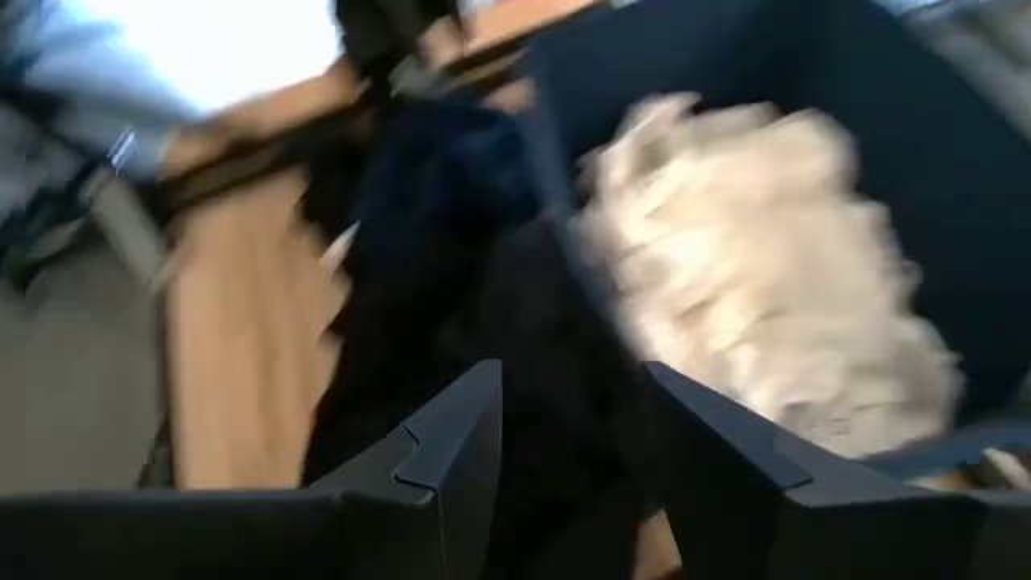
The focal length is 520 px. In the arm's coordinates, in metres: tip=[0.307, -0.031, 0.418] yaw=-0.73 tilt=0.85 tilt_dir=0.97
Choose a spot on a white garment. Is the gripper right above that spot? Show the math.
White garment: at (767, 279)
Spot straight below the gripper: (594, 516)
Error right in the image: about 0.146 m
Error up in the image: about 0.165 m
Image right, in the arm's axes = (cos(yaw), sin(yaw)) = (cos(-0.73), sin(-0.73)) = (0.745, -0.667)
Image up, in the arm's axes = (-sin(yaw), cos(yaw)) = (0.667, 0.745)
Move = error right * image right + error up * image up = 0.146 * (0.745, -0.667) + 0.165 * (0.667, 0.745) = (0.219, 0.026) m
Target = tip + move = (0.307, -0.031) + (0.219, 0.026) = (0.526, -0.005) m
Distance to move = sqrt(0.219^2 + 0.026^2) = 0.221 m
Lined up (within 0.02 m)? 0.221 >= 0.02, so no
